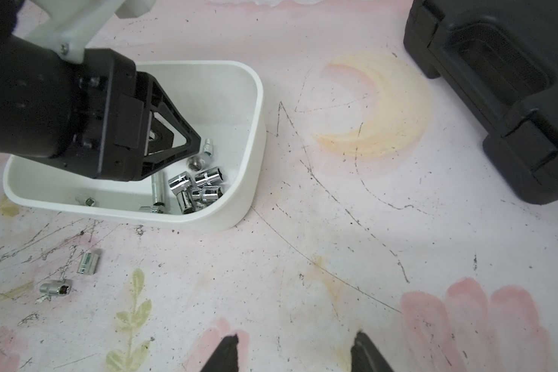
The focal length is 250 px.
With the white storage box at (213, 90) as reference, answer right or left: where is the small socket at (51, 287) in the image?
left
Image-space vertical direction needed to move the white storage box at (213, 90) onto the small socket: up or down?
down
